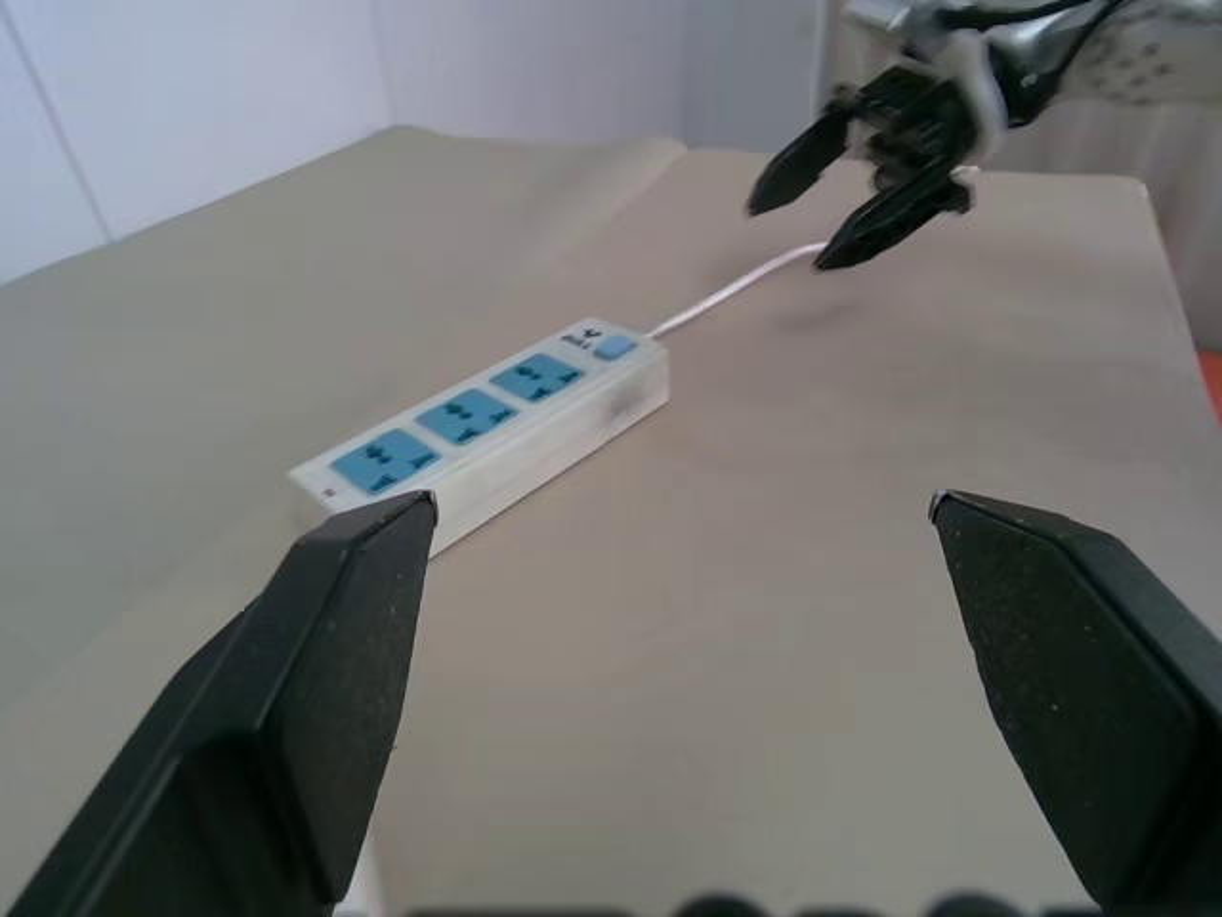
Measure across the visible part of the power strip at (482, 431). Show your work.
Real span ≈ 6.2 cm
Edges: (459, 385), (517, 499)
Span in the image = √((517 - 459)² + (499 - 385)²) = 128 px
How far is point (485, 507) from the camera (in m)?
0.332
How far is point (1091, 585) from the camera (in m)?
0.070
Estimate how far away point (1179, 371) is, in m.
0.391
